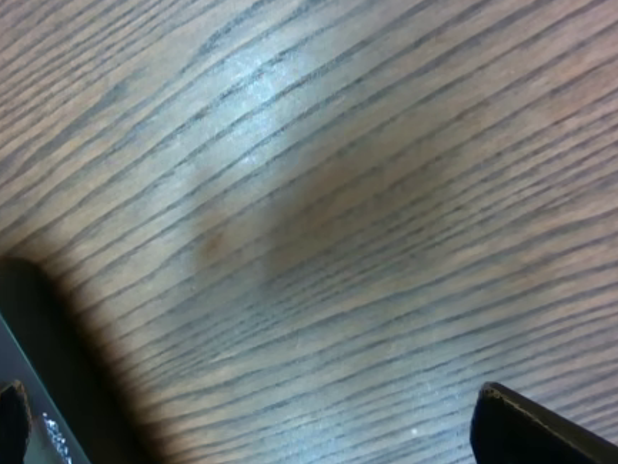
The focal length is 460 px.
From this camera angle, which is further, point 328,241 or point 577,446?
point 328,241

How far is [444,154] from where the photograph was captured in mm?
178

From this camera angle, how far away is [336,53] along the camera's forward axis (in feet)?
0.557

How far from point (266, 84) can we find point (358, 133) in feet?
0.127

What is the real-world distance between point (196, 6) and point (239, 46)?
21 millimetres

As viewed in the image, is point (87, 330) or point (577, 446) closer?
point (577, 446)

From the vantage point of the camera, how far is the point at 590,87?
0.174 meters

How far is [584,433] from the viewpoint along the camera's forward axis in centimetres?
7.6

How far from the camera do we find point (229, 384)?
19.9 centimetres

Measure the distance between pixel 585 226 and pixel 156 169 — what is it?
0.538 ft

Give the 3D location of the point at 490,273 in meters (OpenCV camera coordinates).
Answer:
(0.069, 0.016, 0.189)

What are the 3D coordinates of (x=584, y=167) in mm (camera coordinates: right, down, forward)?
(98, -23, 180)

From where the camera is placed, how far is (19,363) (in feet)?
0.638

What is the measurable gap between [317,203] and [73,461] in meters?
0.168

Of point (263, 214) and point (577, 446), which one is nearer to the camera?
point (577, 446)

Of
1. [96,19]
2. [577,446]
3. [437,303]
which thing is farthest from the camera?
[437,303]

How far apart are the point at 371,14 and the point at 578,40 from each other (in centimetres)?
7.0

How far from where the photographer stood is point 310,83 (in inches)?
6.76

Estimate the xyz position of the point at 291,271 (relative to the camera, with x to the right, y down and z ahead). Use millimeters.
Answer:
(-7, 16, 188)

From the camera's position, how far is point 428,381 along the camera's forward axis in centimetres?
19.9

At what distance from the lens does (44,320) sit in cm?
17.3

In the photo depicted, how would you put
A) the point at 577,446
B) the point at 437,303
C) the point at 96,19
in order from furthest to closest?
the point at 437,303, the point at 96,19, the point at 577,446

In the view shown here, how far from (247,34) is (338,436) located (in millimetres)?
169
